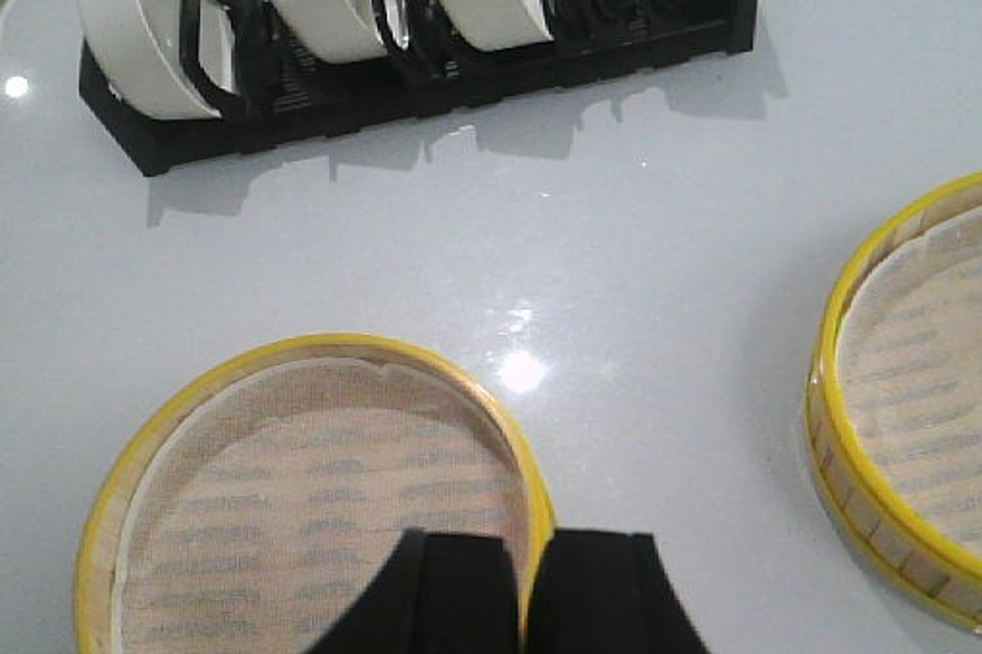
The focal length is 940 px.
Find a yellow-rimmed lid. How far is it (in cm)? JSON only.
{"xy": [260, 499], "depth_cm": 48.2}
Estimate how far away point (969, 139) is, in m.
0.540
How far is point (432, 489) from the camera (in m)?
0.470
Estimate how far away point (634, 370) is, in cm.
51.2
